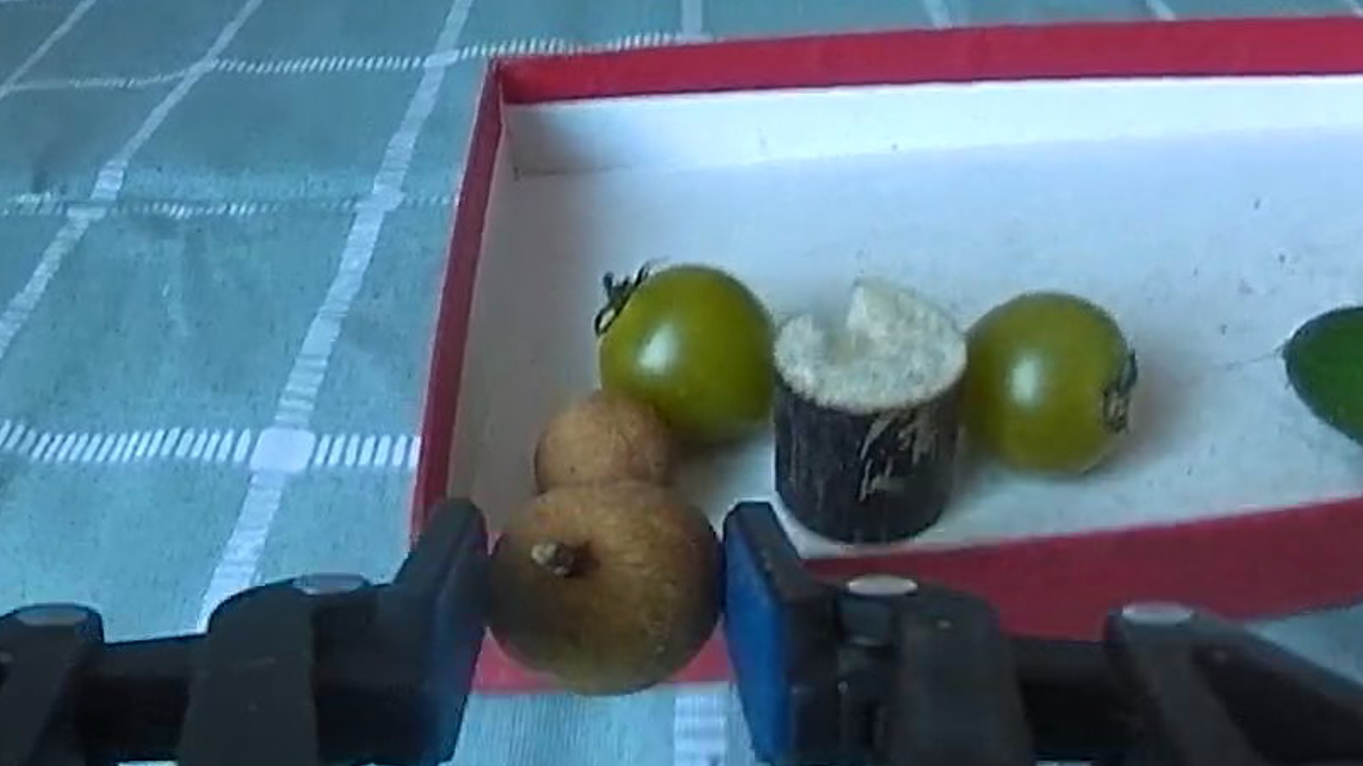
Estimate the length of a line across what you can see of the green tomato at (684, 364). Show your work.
True size ~ 3.3 cm
Opposite edges: (684, 265), (684, 440)
Size in the image = 440 - 265 = 175 px
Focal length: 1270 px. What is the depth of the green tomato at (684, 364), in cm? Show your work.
Depth = focal length * true size / size in the image = 1270 * 3.3 / 175 = 23.9 cm
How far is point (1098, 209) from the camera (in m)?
0.312
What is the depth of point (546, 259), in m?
0.309
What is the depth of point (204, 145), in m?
0.383
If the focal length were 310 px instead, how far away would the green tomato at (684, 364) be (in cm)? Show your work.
Depth = focal length * true size / size in the image = 310 * 3.3 / 175 = 5.8 cm
